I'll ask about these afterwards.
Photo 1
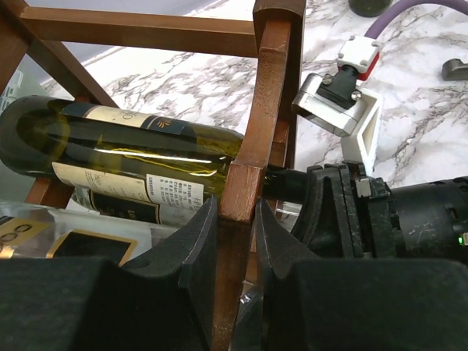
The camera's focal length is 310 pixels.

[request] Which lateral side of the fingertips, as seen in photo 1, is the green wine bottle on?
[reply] Left.
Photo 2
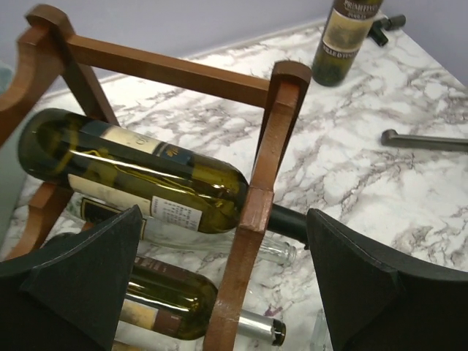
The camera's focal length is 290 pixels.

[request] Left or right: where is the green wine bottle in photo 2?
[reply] Right.
